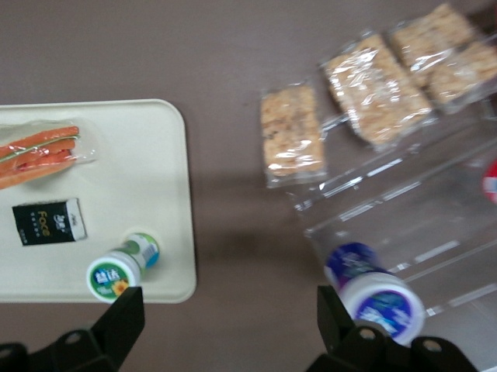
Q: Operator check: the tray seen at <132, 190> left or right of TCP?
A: Going by the photo, left.
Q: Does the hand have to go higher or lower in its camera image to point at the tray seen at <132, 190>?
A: Move up in the image.
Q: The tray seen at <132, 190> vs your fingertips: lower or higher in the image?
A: In the image, the tray seen at <132, 190> appears higher than the fingertips.
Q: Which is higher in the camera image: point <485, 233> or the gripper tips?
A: In the camera image, point <485, 233> appears higher than the gripper tips.
